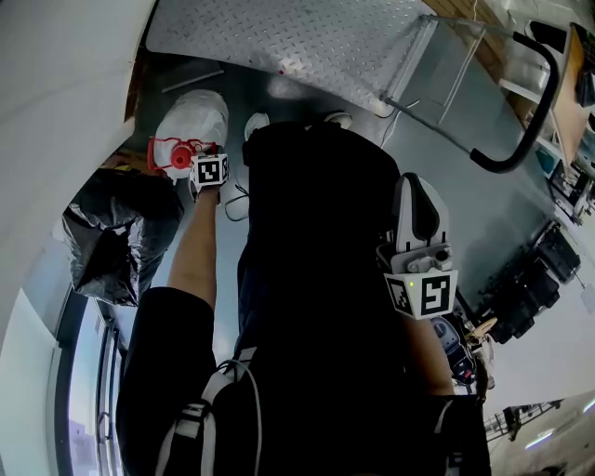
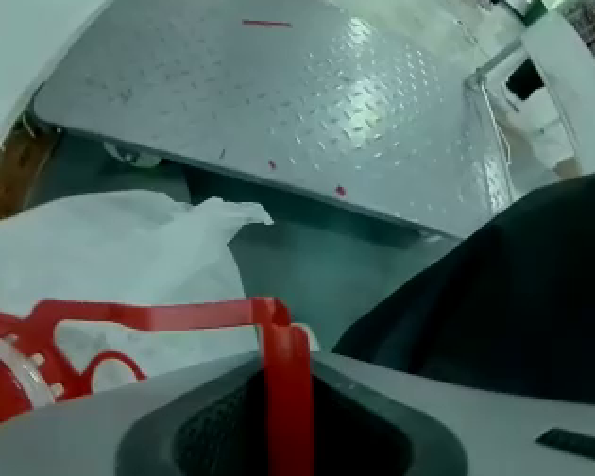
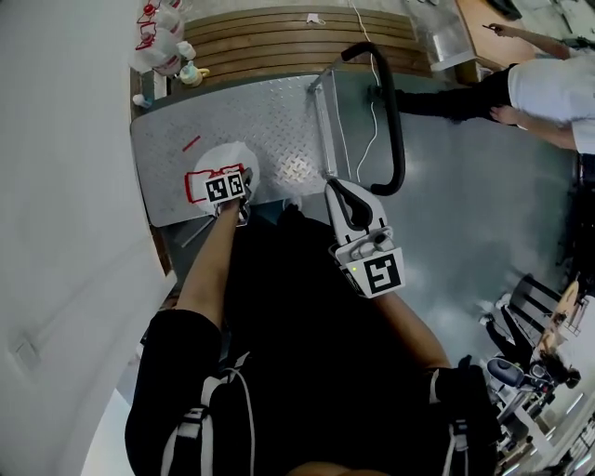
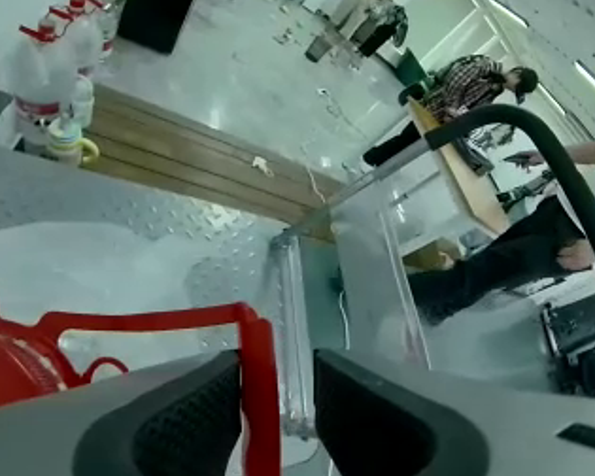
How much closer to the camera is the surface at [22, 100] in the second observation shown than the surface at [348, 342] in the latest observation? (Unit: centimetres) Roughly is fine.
70 cm.
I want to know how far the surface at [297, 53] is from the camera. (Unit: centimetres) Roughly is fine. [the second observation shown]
55 cm.
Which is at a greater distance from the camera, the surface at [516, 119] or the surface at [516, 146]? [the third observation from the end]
The surface at [516, 119].
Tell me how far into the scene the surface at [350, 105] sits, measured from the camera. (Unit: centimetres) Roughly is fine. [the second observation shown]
56 cm.
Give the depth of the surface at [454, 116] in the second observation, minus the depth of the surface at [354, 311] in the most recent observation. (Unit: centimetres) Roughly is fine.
15 cm.
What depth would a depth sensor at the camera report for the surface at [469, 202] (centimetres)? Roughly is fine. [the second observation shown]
61 cm.
